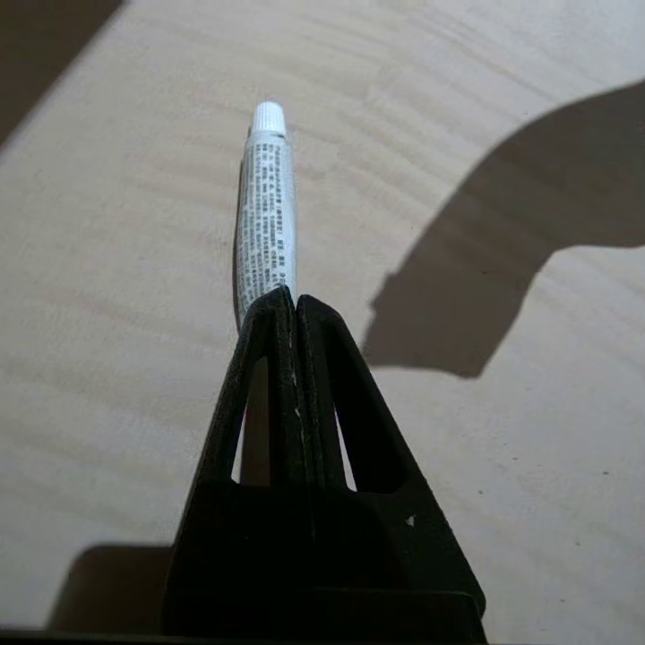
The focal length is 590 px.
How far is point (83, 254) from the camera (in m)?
0.144
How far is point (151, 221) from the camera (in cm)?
15.0
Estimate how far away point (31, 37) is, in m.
0.172
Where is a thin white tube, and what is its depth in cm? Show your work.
Position in the image: (262, 270)
Endpoints: (237, 215), (295, 214)
Span in pixels = √((295 − 237)² + (215 − 214)²) = 58 px
Real span ≈ 1.4 cm
Depth = focal length × real span / span in pixels = 590 × 1.4 / 58 = 14.2 cm
